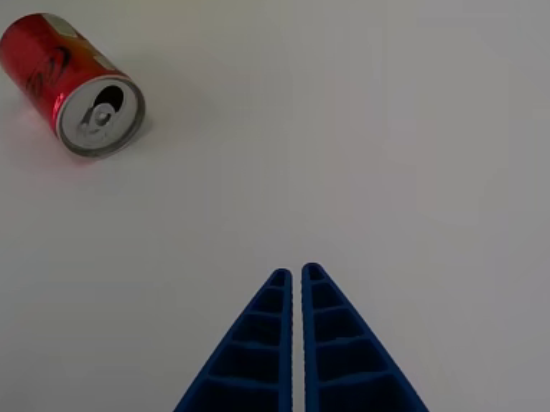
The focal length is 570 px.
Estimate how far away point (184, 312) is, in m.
0.25
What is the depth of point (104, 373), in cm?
22.9
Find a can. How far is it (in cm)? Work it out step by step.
Pixel: (71, 83)
Edge pixels: (39, 113), (99, 53)
Apparent size = √((99 - 39)² + (113 - 53)²) = 85 px
Physical size ≈ 4.7 cm
Depth = focal length · physical size / apparent size = 570 · 4.7 / 85 = 31.5 cm
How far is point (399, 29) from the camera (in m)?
0.43
